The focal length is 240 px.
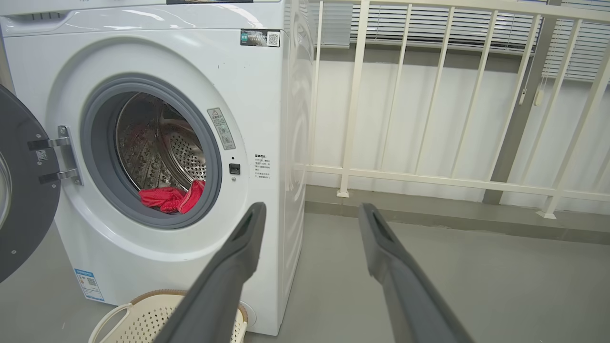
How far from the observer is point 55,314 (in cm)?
65.5

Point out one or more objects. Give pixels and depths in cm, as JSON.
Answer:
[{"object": "white railing", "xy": [428, 118], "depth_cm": 123.4}]

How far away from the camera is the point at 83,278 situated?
0.650 m

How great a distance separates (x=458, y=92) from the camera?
50.28 inches

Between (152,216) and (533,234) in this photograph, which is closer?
(152,216)

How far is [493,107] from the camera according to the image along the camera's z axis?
52.28 inches

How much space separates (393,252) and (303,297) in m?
0.781

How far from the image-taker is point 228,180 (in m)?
0.496

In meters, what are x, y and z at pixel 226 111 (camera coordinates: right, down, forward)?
(-0.150, -0.148, 0.446)

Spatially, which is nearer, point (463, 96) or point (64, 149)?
point (64, 149)

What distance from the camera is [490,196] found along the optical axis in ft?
4.717

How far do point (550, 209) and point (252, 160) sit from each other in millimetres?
1703

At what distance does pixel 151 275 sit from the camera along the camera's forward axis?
599 millimetres

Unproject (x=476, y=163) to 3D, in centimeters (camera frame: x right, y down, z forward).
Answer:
(107.0, -15.7, 142.9)

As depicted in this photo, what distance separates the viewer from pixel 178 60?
1.385 feet

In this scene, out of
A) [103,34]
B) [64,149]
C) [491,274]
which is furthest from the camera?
[491,274]

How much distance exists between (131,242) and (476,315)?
1054mm

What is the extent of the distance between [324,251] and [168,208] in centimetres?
65.9
